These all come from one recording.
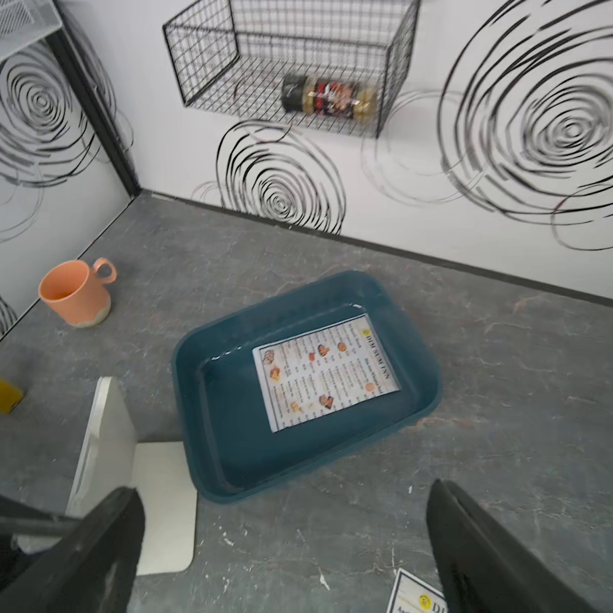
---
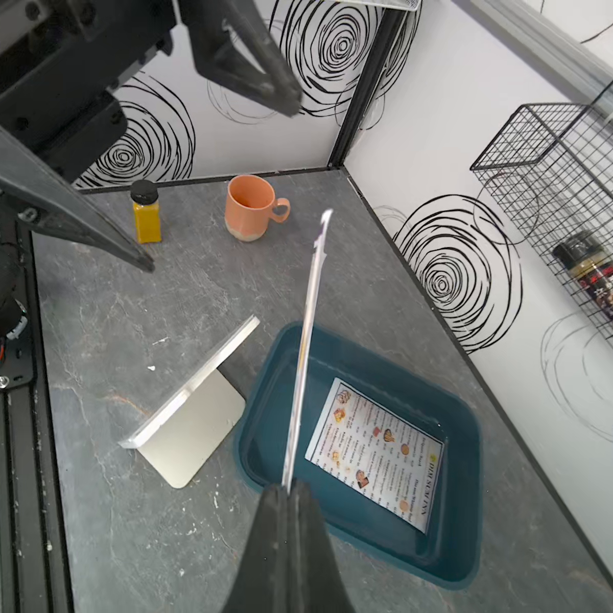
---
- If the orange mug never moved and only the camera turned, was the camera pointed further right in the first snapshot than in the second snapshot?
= yes
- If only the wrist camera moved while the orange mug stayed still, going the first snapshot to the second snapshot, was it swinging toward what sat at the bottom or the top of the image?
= the bottom
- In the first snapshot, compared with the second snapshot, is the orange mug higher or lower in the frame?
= lower
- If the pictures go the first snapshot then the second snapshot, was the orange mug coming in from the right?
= no
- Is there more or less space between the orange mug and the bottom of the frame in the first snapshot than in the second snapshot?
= less
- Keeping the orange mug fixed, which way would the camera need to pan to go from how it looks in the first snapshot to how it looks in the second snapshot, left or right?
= left
